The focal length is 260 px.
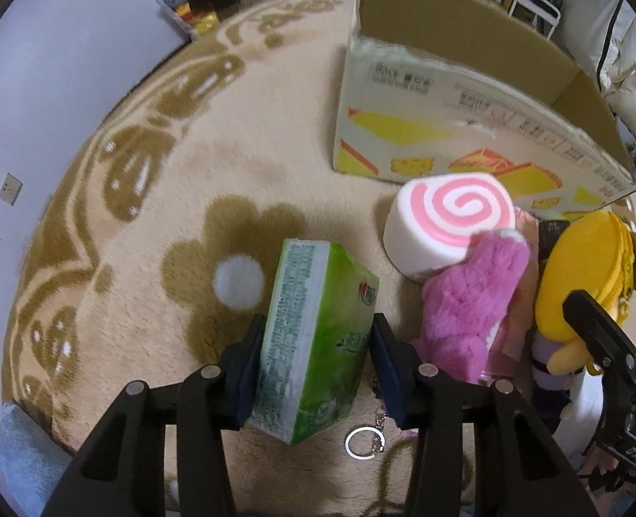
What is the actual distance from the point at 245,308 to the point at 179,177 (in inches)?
4.55

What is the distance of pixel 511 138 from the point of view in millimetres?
101

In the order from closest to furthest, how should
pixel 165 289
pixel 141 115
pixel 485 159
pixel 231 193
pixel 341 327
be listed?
pixel 341 327 < pixel 485 159 < pixel 165 289 < pixel 231 193 < pixel 141 115

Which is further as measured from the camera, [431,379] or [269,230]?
[269,230]

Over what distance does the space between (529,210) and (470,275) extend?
13.9cm

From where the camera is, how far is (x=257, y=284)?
0.157 meters

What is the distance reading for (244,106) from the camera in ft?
0.644

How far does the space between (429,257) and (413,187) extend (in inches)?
1.48

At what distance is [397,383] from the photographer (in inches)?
2.96

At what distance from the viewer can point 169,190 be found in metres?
0.175

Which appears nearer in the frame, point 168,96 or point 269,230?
point 269,230

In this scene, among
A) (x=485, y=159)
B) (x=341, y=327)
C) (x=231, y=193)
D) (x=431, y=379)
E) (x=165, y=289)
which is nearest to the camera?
(x=431, y=379)

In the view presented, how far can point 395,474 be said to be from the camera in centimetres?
12.7

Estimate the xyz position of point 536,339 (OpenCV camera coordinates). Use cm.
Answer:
(16.8, 6.3, 14.4)

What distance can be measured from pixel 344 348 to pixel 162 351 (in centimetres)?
12.0

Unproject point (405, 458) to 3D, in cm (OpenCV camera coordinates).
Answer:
(5.8, 13.2, 13.1)

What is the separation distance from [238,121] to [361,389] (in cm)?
22.0

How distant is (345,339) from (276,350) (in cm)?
2.7

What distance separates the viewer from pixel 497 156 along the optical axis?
0.120 metres

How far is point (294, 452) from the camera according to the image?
0.426ft

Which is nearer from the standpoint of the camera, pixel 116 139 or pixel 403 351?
pixel 403 351

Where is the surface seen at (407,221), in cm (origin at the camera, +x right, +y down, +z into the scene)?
(4.5, -1.8, 12.7)

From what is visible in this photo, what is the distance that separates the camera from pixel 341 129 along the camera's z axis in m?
0.131
